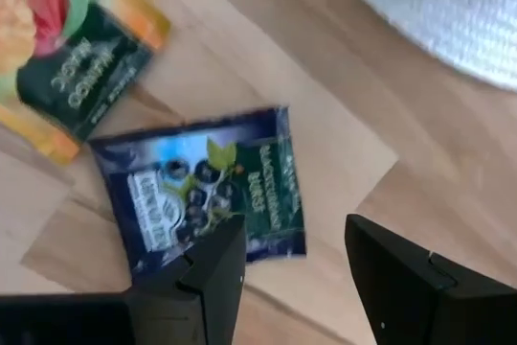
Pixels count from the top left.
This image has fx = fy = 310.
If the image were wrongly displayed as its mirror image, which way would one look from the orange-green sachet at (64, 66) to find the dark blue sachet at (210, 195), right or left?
left
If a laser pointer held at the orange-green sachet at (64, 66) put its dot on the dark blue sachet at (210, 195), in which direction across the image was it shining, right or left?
right
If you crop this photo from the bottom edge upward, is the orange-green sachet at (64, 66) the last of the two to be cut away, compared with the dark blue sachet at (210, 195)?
yes
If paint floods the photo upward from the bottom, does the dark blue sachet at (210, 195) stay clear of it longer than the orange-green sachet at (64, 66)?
no
